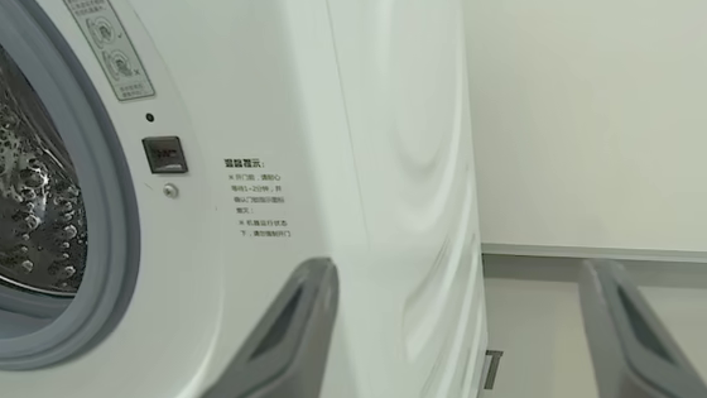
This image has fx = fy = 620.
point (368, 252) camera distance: 38.4 cm
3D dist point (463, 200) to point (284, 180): 40.4 cm
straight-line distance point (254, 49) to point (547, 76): 65.3 cm
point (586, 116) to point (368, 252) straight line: 60.1 cm
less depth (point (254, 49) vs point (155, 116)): point (254, 49)
